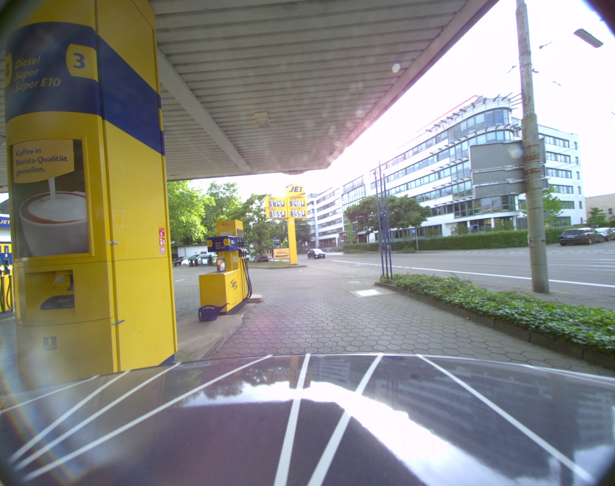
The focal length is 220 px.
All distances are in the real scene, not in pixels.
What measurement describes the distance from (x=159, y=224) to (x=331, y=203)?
72.7m

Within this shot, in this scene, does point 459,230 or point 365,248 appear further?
point 365,248

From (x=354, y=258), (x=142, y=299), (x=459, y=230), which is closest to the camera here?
(x=142, y=299)

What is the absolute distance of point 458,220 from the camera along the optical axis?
34807mm

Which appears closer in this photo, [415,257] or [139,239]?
[139,239]

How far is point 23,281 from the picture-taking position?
1.73 meters

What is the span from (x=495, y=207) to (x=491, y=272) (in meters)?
27.9

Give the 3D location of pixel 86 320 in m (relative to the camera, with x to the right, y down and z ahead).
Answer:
(-1.84, 0.62, 1.79)

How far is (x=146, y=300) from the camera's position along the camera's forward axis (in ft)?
7.82

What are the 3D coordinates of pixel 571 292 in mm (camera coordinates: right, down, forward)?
(8184, 1445, 6727)

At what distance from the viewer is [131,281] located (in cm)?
222

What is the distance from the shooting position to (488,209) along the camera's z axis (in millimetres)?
33331

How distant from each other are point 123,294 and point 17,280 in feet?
2.21

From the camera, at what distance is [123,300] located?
2.11 metres

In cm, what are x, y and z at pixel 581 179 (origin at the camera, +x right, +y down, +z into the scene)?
(5789, -1405, 4578)

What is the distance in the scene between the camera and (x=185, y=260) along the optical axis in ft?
94.6

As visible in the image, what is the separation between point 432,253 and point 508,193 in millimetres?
23063

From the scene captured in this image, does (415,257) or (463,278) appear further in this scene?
(415,257)

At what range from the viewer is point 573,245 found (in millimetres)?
21707

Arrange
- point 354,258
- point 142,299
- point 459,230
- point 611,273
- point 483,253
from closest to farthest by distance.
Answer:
point 142,299, point 611,273, point 483,253, point 354,258, point 459,230

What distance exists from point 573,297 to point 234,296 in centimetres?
913

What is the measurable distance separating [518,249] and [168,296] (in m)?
30.8

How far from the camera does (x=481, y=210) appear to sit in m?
33.7
